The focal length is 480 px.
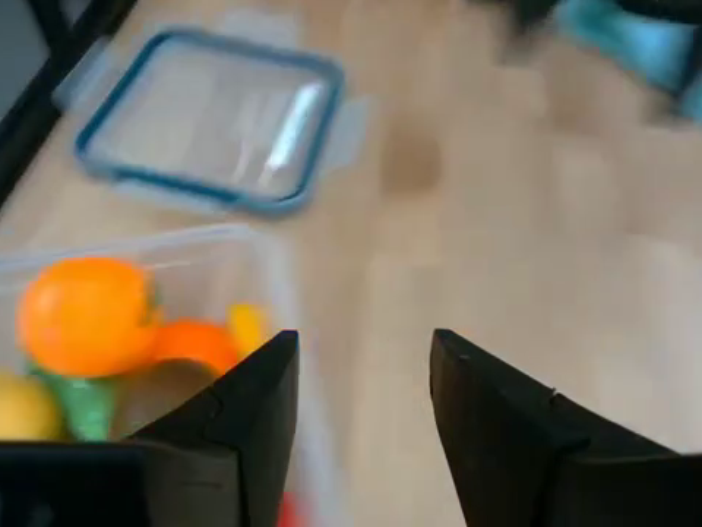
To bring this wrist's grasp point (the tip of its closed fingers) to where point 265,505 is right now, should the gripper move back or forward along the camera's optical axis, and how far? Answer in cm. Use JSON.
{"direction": "back", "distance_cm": 3.8}

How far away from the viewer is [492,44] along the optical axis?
468 mm

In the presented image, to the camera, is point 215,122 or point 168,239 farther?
point 215,122

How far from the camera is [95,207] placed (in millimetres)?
301

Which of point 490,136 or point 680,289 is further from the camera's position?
point 490,136

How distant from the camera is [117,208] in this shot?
30.3cm

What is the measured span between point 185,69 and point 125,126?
0.256 feet

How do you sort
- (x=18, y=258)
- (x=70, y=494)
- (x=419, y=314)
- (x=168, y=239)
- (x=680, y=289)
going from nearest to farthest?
(x=70, y=494), (x=18, y=258), (x=168, y=239), (x=419, y=314), (x=680, y=289)

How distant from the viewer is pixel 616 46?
473 millimetres

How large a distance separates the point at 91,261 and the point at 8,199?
155mm

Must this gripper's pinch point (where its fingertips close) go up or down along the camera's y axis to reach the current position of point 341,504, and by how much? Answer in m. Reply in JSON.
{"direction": "down", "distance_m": 0.098}

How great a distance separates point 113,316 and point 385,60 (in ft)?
1.127

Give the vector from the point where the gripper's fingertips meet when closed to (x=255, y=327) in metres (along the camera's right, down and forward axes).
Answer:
(-0.054, 0.013, 0.134)

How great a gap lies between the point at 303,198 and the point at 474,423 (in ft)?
0.848

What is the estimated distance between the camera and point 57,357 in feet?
0.598

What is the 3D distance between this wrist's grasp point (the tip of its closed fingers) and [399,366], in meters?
0.171

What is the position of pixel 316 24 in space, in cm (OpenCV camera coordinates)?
(-3.3, -22.7, 44.8)

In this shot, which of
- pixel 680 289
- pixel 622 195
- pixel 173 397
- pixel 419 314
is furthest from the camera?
pixel 622 195

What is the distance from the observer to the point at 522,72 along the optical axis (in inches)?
17.69

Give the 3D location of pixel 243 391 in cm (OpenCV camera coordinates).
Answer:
(-1.7, 2.0, 7.2)

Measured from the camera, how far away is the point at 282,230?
1.031ft

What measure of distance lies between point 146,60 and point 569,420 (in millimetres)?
411

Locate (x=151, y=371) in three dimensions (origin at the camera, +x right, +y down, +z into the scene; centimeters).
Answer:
(-7.8, 4.2, 18.1)

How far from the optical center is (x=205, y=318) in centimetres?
27.1

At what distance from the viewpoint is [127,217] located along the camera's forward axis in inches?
11.82

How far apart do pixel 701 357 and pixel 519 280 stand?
12.0 cm

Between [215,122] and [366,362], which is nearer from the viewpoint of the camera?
[366,362]
